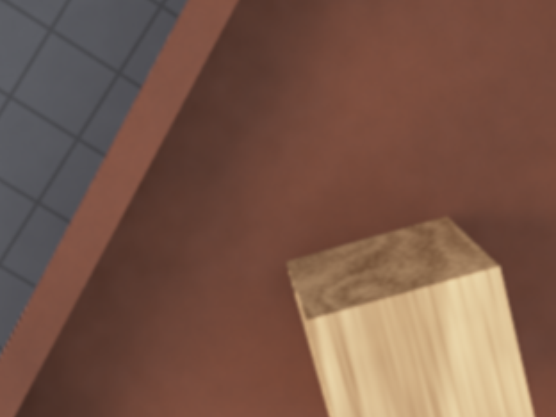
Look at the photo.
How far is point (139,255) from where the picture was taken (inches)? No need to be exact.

7

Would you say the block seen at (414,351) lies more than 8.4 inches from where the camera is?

no

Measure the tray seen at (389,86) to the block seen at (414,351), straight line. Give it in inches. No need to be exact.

2

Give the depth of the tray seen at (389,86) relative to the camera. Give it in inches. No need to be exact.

7

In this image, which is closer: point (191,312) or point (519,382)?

point (519,382)

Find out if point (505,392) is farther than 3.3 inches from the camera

yes

